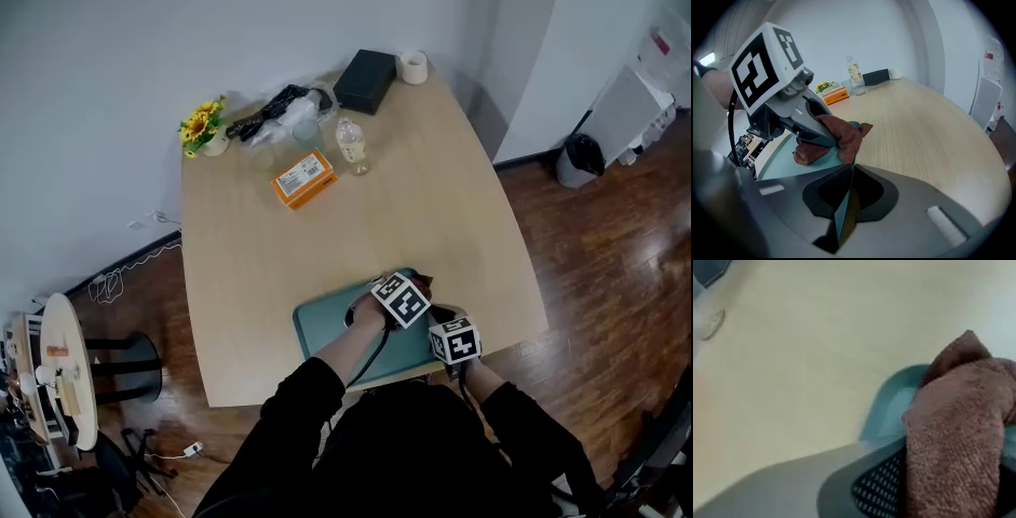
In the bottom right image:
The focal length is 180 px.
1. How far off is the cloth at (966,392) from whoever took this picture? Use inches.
That's 3.2 in.
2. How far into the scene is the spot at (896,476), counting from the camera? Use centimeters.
I'd estimate 9.4 cm.
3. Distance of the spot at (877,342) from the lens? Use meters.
Its depth is about 0.153 m.
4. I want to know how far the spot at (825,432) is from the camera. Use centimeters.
The depth is 14.6 cm.
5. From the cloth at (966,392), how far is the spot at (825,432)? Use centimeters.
approx 10.7 cm
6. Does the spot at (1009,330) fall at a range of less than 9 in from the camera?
yes
